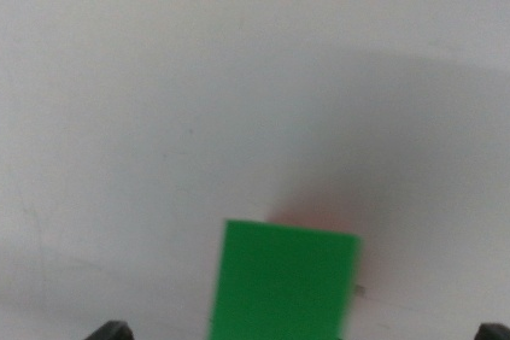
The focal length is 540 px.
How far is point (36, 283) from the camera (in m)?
0.32
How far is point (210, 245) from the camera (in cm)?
31.3
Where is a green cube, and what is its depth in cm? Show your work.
Pixel: (283, 289)
Endpoints: (217, 282), (348, 303)
Size in the image = sqrt((348 - 217)^2 + (303 - 282)^2) = 133 px
True size ≈ 5.1 cm
Depth = focal length * true size / size in the image = 540 * 5.1 / 133 = 20.7 cm
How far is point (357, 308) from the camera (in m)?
0.30
